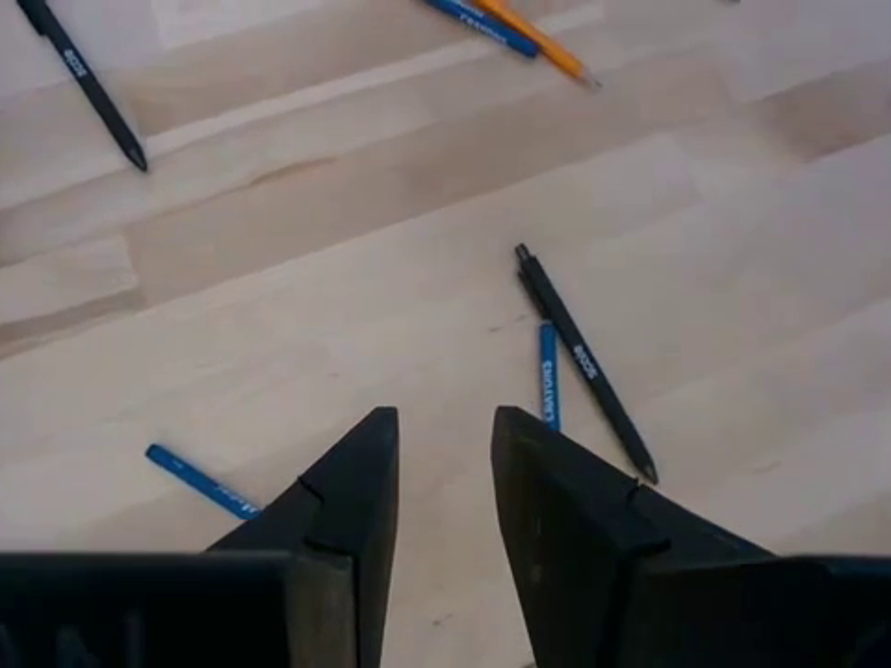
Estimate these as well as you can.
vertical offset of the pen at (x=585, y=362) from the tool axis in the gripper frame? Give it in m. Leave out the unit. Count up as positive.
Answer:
-0.066
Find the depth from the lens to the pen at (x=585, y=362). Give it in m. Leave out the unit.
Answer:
0.322
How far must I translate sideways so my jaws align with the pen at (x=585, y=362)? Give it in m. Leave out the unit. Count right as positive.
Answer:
0.094
